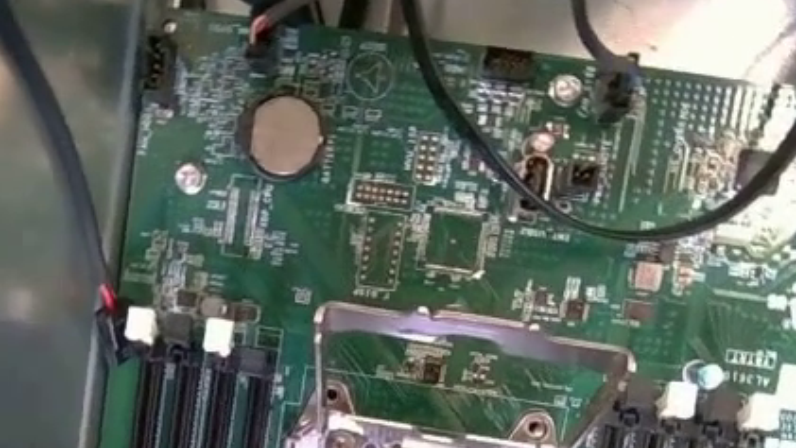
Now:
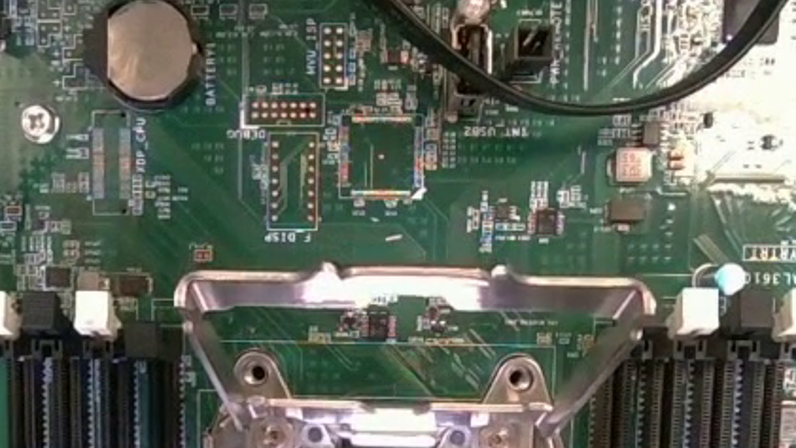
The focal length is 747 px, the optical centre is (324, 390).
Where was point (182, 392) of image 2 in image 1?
[271, 402]
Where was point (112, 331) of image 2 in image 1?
[229, 350]
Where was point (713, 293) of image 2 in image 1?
[694, 389]
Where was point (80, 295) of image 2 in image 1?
[210, 321]
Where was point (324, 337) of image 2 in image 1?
[388, 375]
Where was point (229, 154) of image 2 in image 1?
[334, 222]
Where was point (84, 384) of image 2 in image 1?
[196, 385]
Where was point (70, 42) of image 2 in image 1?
[223, 118]
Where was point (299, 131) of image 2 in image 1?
[392, 212]
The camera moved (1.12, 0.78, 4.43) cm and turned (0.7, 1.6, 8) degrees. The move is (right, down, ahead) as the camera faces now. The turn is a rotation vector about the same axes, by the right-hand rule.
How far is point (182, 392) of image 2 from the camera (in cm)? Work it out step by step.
Match in image 1: (271, 402)
Lens distortion: small
Corrected for the turn = (271, 402) rotated by (-0.7, -1.6, -8) degrees = (253, 420)
Disparity in x = 253 − 182 = 71 px
Pixels from centre = 253 − 324 = -71 px
Depth = (focal length × move right − pixels from centre × move ahead) / disparity = (747 × 1.12 − (-71) × 4.43) / 71 = (836.64 − (-314.53)) / 71 = 1151.17 / 71 = 16.2 cm
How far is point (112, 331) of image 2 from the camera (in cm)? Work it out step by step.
Match in image 1: (229, 350)
Lens distortion: small
Corrected for the turn = (229, 350) rotated by (-0.7, -1.6, -8) degrees = (204, 374)
Disparity in x = 204 − 112 = 92 px
Pixels from centre = 204 − 324 = -120 px
Depth = (focal length × move right − pixels from centre × move ahead) / disparity = (747 × 1.12 − (-120) × 4.43) / 92 = (836.64 − (-531.6)) / 92 = 1368.24 / 92 = 14.9 cm
